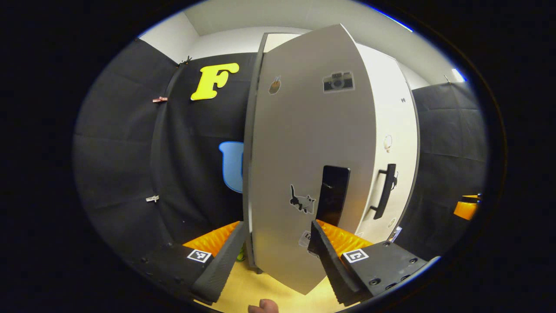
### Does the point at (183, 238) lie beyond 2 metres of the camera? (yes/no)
no

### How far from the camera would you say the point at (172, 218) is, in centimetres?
approx. 67.6 centimetres

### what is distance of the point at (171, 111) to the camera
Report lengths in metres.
approx. 0.671 metres

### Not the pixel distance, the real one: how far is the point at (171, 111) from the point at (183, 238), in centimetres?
approx. 104.3 centimetres

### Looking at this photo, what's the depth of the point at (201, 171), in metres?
approx. 0.736 metres

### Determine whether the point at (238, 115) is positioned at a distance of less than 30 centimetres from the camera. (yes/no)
no

